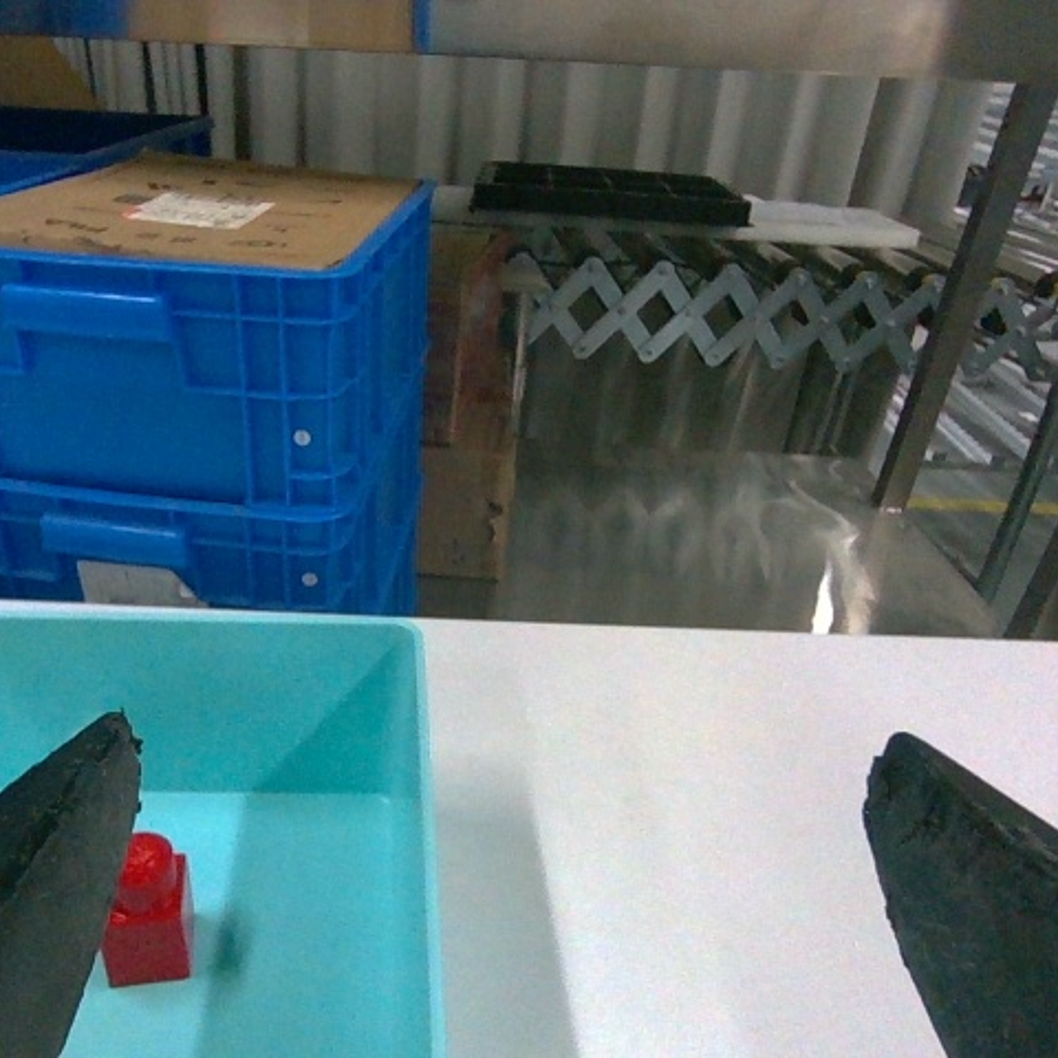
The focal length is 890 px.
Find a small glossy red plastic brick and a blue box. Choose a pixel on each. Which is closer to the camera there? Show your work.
Small glossy red plastic brick: at (148, 946), depth ≈ 33.3 cm
Blue box: at (309, 739), depth ≈ 41.2 cm
Depths: 33.3 < 41.2
Closer to the camera: small glossy red plastic brick
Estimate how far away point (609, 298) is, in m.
1.41
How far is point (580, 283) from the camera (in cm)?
139.5
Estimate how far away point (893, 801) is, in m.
0.10
